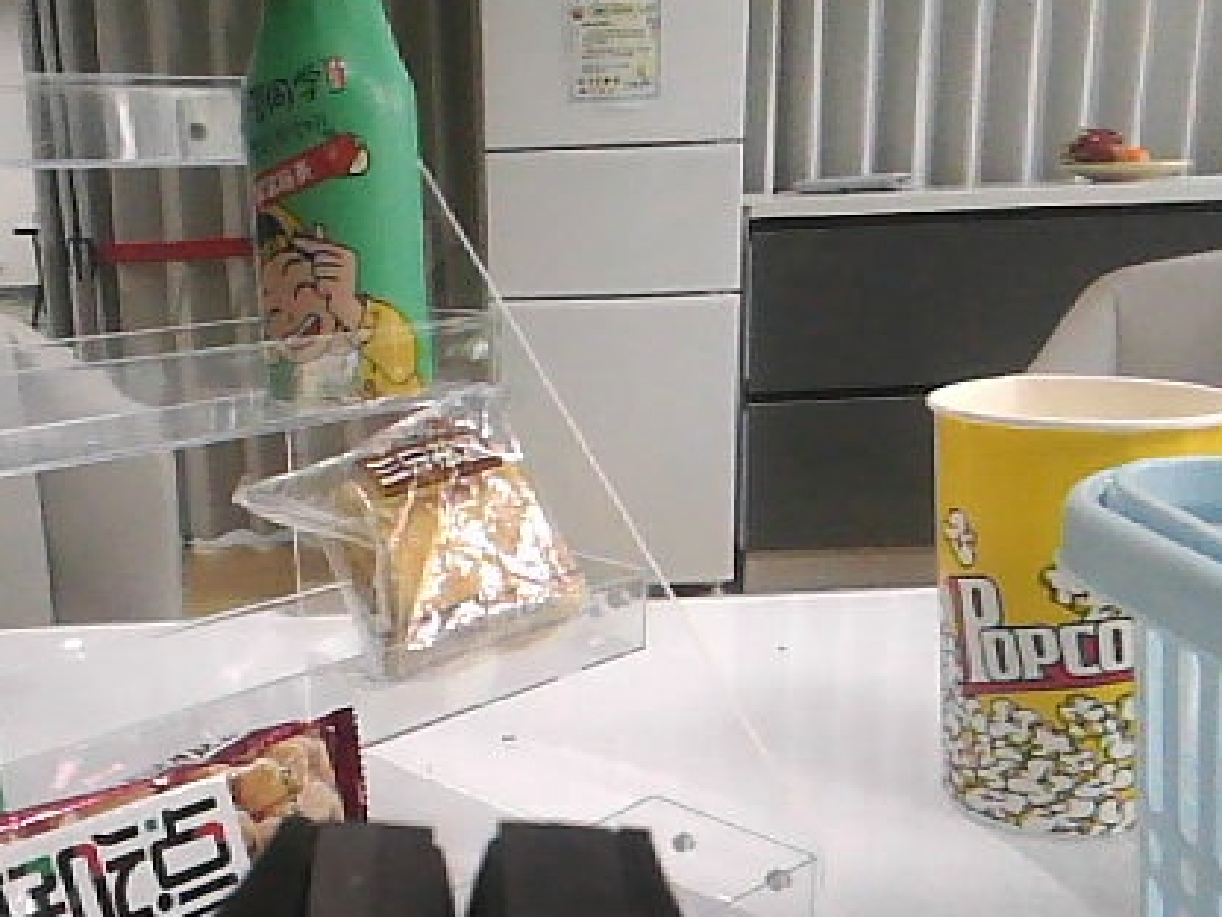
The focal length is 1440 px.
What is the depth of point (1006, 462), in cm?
56.2
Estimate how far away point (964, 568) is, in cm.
59.4
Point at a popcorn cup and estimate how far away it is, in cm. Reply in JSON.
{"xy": [1035, 651], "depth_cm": 58.0}
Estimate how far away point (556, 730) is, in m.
0.740
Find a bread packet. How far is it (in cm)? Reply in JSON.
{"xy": [447, 554], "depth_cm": 50.5}
